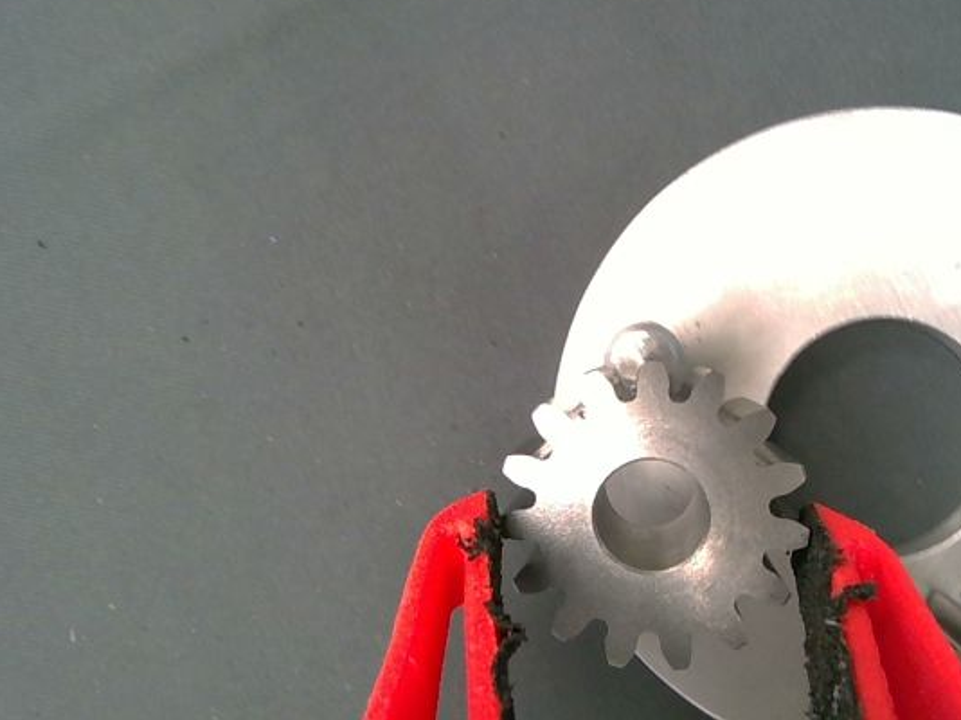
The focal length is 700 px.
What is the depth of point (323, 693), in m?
0.153
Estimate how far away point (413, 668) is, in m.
0.070
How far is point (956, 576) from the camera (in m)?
0.142
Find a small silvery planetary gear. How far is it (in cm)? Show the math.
Pixel: (666, 571)
Edge pixels: (598, 372), (714, 633)
Size in pixels = √((714 - 598)² + (633 - 372)²) = 286 px
Actual size ≈ 3.7 cm
Distance from the camera = focal length · actual size / size in pixels = 700 · 3.7 / 286 = 9.1 cm
